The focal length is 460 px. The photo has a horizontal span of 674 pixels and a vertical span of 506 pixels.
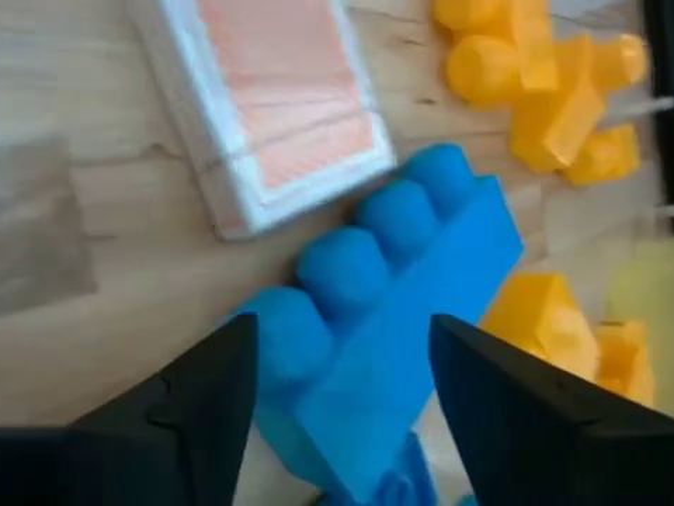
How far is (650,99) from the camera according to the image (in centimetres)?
47.5

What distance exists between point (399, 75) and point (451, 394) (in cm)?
15.0

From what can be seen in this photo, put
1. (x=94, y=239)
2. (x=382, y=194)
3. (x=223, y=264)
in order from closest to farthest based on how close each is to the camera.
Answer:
(x=94, y=239)
(x=223, y=264)
(x=382, y=194)

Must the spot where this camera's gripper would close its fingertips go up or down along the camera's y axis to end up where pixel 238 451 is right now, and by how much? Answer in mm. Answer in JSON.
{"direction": "down", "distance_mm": 18}

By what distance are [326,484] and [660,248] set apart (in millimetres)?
438

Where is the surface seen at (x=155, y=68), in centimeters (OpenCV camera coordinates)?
(-5.0, -5.1, 12.2)

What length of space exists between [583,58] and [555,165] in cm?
5.6

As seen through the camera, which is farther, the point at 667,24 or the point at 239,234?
the point at 667,24

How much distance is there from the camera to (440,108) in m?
0.219

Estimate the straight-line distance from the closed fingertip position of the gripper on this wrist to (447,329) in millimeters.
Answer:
25

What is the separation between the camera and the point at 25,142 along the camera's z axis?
0.101 meters

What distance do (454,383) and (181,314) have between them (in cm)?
7.5

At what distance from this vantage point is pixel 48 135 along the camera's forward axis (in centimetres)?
10.4

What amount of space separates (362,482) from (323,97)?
11.3 centimetres

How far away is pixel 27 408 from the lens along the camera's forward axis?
0.320 feet

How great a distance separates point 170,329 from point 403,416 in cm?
7.4

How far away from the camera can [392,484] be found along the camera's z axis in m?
0.161

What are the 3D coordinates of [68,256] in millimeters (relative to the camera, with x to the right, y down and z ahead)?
(-65, 1, 106)

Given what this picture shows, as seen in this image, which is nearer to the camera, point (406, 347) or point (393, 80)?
point (406, 347)

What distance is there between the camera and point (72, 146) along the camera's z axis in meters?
0.108

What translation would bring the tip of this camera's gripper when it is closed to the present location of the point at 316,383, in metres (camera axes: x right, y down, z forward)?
(-0.008, 0.014, 0.008)

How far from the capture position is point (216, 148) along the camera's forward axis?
11.7 centimetres

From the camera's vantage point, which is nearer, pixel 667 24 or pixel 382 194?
pixel 382 194

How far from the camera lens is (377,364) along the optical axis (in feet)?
0.438

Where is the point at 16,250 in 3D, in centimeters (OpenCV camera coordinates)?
(-7.3, -0.1, 9.8)

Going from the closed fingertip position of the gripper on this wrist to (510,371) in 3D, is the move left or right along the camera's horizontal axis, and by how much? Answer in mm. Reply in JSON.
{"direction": "right", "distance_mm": 25}

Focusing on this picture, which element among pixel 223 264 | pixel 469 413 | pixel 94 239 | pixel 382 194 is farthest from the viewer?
pixel 382 194
